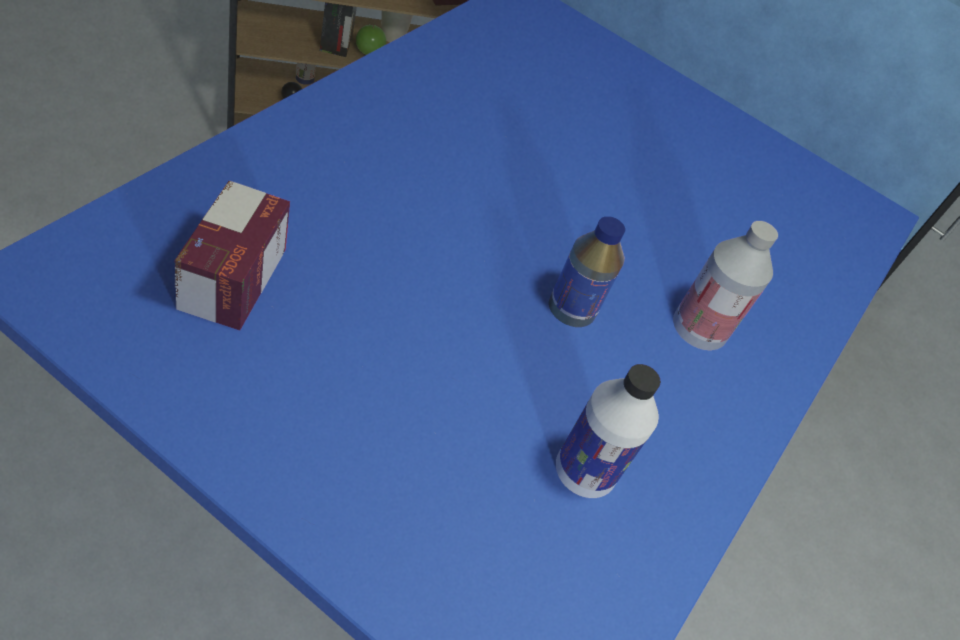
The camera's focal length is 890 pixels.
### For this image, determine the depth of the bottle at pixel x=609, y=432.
about 802 mm

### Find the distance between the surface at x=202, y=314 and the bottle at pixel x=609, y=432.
about 426 mm

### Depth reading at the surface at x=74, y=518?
about 1666 mm

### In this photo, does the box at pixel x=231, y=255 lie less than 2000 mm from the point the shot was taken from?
yes

